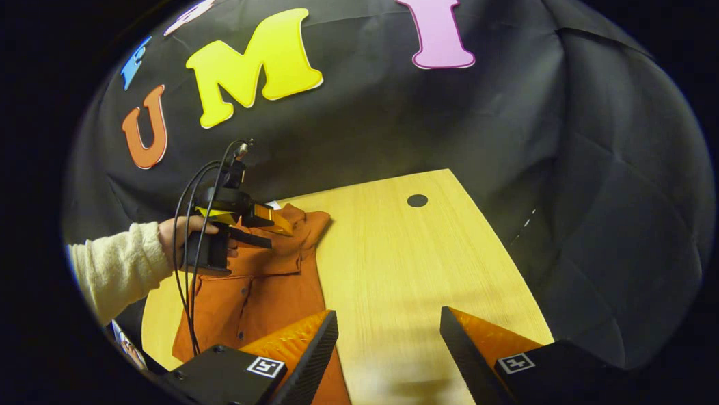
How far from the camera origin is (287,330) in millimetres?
106

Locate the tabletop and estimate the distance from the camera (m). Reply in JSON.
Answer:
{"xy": [417, 200], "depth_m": 0.578}

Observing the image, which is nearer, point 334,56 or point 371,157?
point 334,56

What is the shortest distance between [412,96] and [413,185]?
299 mm

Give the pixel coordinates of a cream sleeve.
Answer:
(121, 271)

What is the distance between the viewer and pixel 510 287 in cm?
29.8

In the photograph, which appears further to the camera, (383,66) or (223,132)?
(223,132)

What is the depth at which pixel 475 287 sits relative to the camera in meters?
0.326

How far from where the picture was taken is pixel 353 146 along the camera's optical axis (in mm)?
587

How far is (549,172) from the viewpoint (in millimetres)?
539

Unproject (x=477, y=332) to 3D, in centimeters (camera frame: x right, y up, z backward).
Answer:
(6.3, -8.2, -9.0)

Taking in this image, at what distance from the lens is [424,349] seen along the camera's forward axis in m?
0.258

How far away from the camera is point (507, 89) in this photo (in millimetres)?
427

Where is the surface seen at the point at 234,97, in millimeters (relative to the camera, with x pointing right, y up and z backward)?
(-334, 309, -444)

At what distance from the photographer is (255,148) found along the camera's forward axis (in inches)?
21.88

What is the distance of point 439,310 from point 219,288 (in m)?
0.521

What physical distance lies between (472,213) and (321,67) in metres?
0.543

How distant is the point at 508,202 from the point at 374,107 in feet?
1.952

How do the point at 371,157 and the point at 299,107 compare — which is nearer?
the point at 299,107
